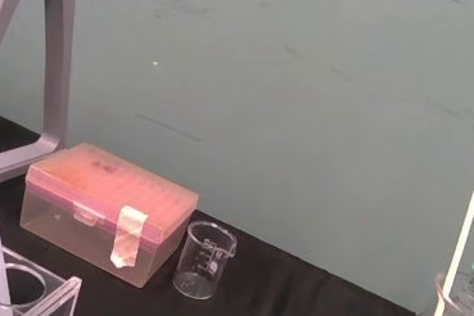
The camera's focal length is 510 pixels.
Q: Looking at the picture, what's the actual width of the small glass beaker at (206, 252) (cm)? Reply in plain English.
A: It measures about 3.4 centimeters.
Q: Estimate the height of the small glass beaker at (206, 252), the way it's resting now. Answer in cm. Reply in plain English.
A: Its top is 4.4 centimeters up.
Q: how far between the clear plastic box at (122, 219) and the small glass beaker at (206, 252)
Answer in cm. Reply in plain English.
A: Somewhere around 6.7 centimeters.
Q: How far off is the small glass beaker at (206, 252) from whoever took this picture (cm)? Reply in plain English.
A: Its depth is about 37.7 centimeters.
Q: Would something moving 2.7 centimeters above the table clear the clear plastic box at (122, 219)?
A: no
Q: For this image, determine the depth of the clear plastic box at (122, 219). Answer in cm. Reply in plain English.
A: 36.1 centimeters, roughly.
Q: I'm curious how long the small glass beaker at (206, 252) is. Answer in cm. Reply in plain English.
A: 5.9 centimeters, roughly.
